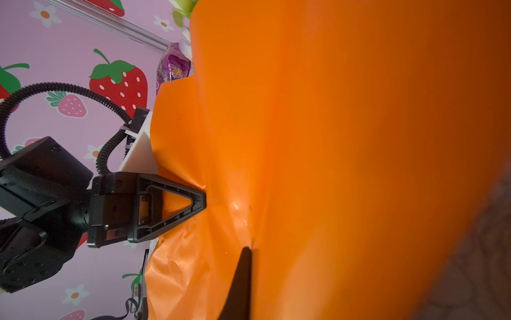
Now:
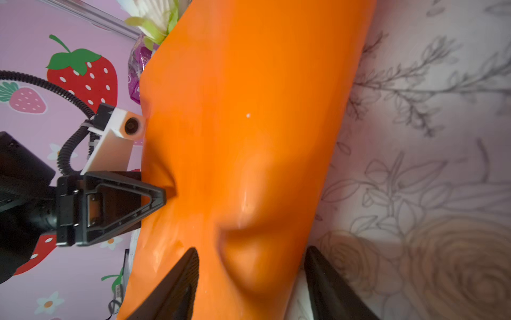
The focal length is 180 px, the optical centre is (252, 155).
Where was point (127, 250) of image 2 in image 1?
[147, 250]
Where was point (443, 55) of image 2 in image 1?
out of view
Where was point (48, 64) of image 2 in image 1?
[90, 74]
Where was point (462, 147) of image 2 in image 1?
out of view
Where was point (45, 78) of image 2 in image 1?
[87, 86]
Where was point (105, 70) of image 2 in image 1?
[138, 79]
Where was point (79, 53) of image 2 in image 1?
[117, 64]
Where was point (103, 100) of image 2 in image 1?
[134, 106]
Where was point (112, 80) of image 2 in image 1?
[143, 87]
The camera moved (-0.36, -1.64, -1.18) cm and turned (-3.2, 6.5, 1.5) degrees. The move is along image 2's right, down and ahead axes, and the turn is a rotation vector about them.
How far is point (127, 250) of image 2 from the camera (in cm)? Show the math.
Same point in image 1: (147, 250)
Lens distortion: small, but non-square pixels can throw off triangulation
Depth by eye ≈ 66.6 cm
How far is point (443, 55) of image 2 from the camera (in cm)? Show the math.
Same point in image 1: out of view, so can't triangulate
Depth by eye ≈ 6.6 cm
